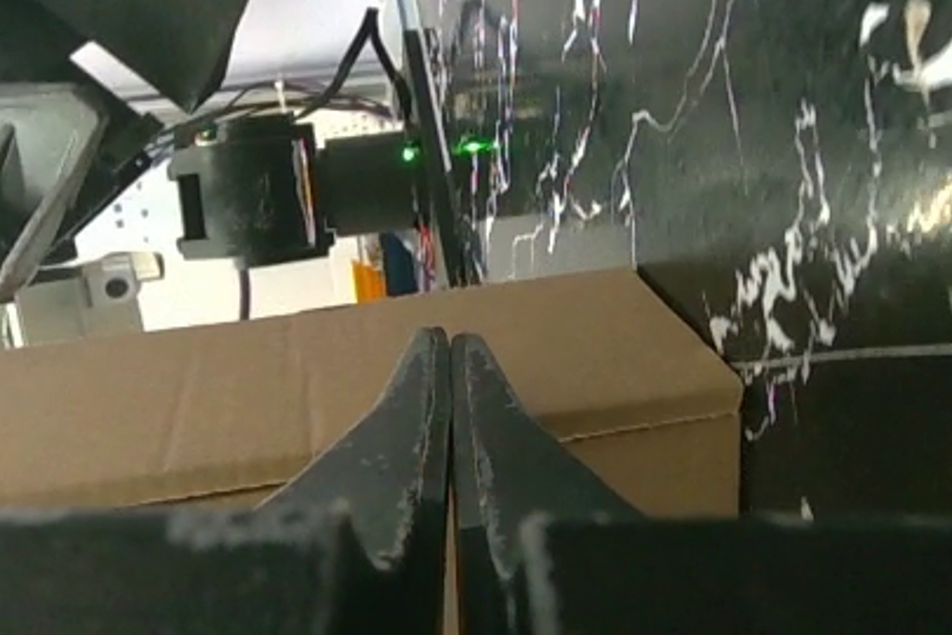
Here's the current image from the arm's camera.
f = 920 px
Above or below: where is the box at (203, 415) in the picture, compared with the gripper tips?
Below
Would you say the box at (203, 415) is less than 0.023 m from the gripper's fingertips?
Nope
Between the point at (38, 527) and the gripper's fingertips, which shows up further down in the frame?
The point at (38, 527)
